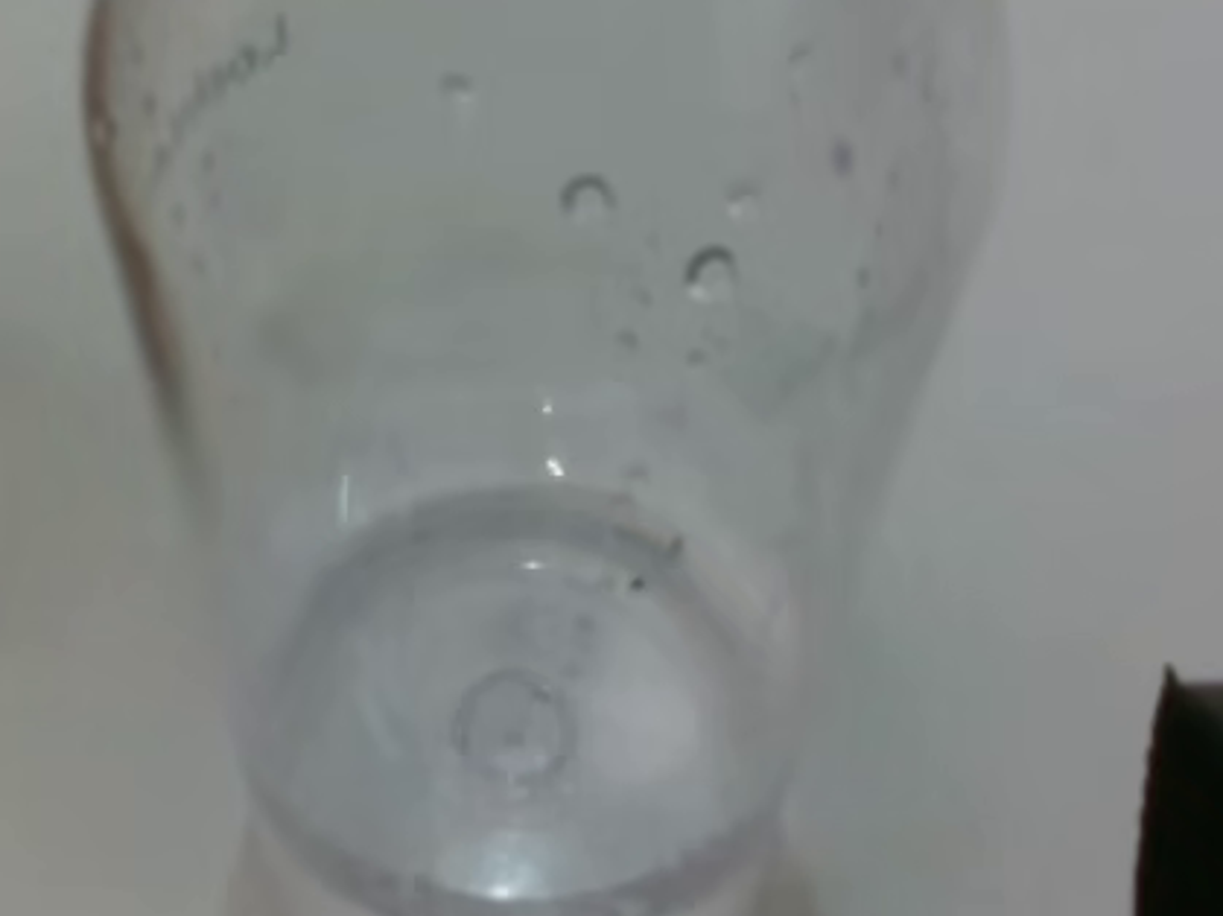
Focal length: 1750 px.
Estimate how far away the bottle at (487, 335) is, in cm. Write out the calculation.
Real span ≈ 11.1 cm
Opposite edges: (141, 335), (941, 335)
Span in the image = 941 - 141 = 800 px
Distance = focal length · real span / span in the image = 1750 · 11.1 / 800 = 24.3 cm
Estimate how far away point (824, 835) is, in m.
0.196
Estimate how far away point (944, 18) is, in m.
0.287
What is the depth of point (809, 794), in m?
0.199
